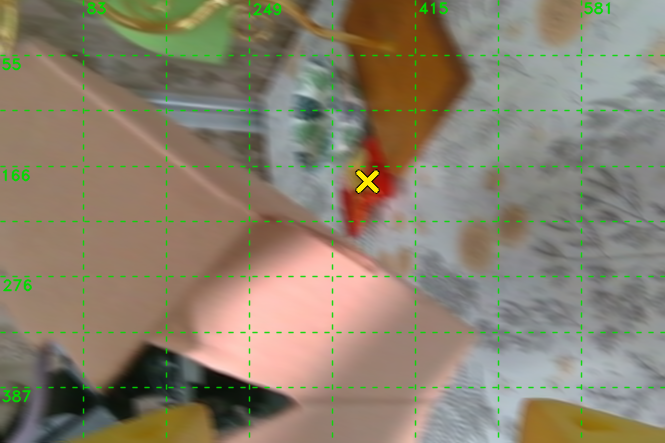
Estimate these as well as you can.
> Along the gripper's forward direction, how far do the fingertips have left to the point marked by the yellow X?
15.9 inches
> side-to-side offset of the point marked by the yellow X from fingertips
0.4 inches to the right
